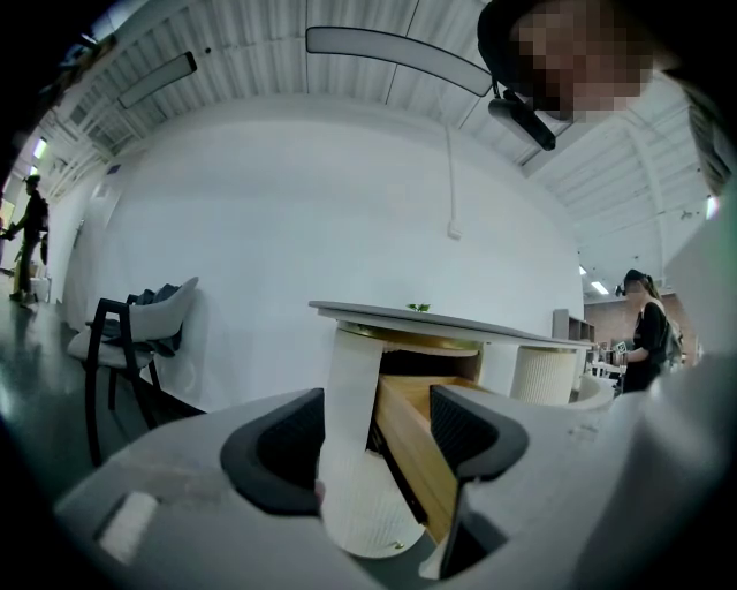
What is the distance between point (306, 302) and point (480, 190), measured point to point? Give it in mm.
1343 millimeters

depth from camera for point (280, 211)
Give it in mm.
750 millimeters

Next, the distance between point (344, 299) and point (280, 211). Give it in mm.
550 millimeters

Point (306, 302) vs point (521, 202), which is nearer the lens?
point (306, 302)

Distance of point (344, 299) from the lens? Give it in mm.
761 millimeters

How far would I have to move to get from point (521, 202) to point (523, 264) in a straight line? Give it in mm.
614 millimeters

